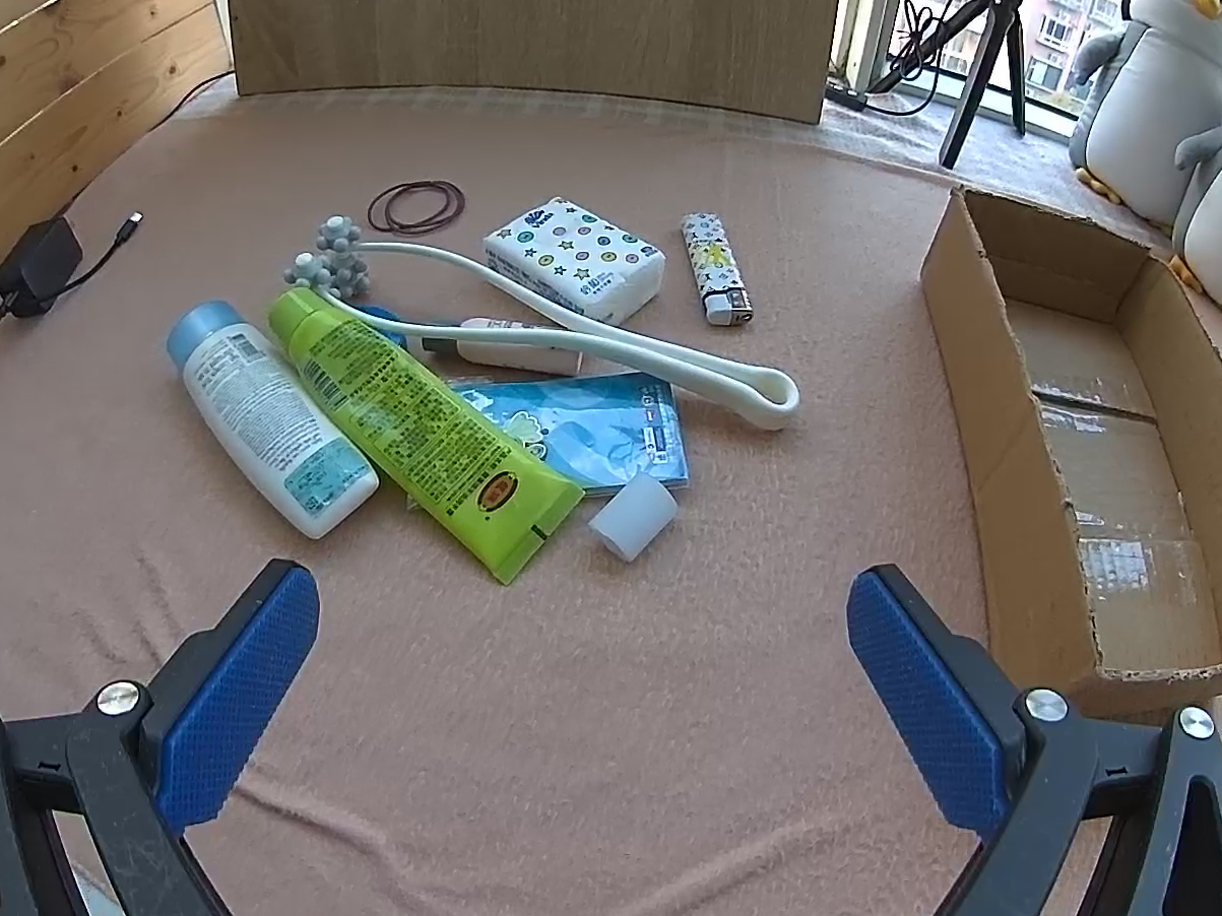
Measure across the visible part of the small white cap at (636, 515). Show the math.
Real size ~ 3.0 cm
Endpoints: (606, 546), (664, 487)
Size in the image = sqrt((664 - 606)**2 + (546 - 487)**2) = 83 px
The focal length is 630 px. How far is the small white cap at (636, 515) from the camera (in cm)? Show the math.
Depth = focal length * real size / size in the image = 630 * 3.0 / 83 = 22.8 cm
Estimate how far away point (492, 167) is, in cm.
39.8
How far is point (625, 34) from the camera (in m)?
0.440
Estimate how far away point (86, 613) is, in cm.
19.4
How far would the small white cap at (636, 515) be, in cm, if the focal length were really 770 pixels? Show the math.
Depth = focal length * real size / size in the image = 770 * 3.0 / 83 = 27.8 cm
